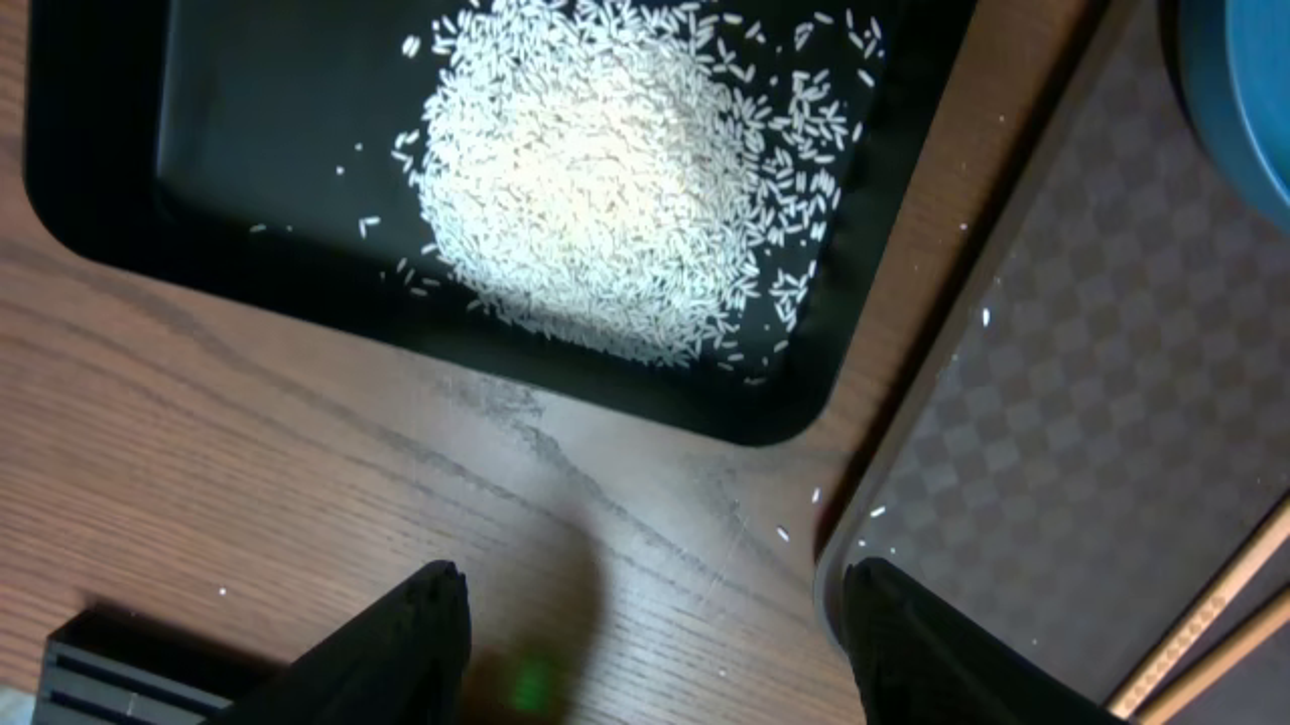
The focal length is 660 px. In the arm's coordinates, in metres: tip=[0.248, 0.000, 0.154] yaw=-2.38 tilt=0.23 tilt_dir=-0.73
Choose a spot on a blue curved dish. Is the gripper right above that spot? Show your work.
Blue curved dish: pixel (1256, 73)
Where the gripper would land: (655, 357)
Error right in the picture ≈ 0.170 m
Error up in the picture ≈ 0.095 m
Picture right, in the arm's axes = (cos(yaw), sin(yaw)) = (cos(-2.38), sin(-2.38)) = (-0.724, -0.690)
Picture up, in the arm's axes = (-sin(yaw), cos(yaw)) = (0.690, -0.724)
Move = error right * picture right + error up * picture up = 0.170 * (-0.724, -0.690) + 0.095 * (0.690, -0.724) = (-0.058, -0.186) m
New position = tip + move = (0.248, 0.000) + (-0.058, -0.186) = (0.190, -0.186) m
Distance to move = sqrt((-0.058)^2 + (-0.186)^2) = 0.195 m
Lined up (within 0.02 m)? 0.195 >= 0.02, so no
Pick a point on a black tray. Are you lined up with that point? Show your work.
Black tray: pixel (150, 170)
Where the gripper would land: (655, 357)
Error right in the picture ≈ -0.190 m
Error up in the picture ≈ 0.069 m
Picture right, in the arm's axes = (cos(yaw), sin(yaw)) = (cos(-2.38), sin(-2.38)) = (-0.724, -0.690)
Picture up, in the arm's axes = (-sin(yaw), cos(yaw)) = (0.690, -0.724)
Move = error right * picture right + error up * picture up = -0.190 * (-0.724, -0.690) + 0.069 * (0.690, -0.724) = (0.185, 0.081) m
New position = tip + move = (0.248, 0.000) + (0.185, 0.081) = (0.433, 0.081) m
Distance to move = sqrt(0.185^2 + 0.081^2) = 0.202 m
Lined up (within 0.02 m)? 0.202 >= 0.02, so no
